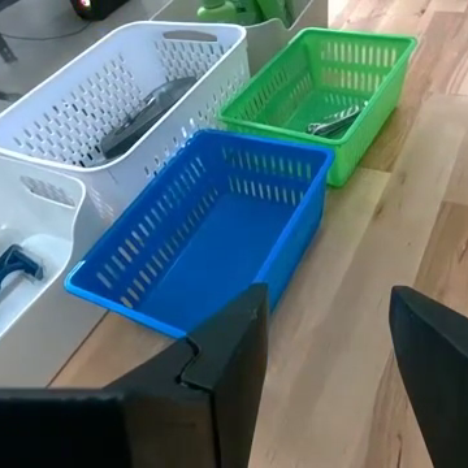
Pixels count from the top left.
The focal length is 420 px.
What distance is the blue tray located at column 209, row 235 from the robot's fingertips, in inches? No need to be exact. The gap is 9 inches.
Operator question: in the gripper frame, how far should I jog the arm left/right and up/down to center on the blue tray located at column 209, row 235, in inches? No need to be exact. It's 3 inches left and 2 inches down.
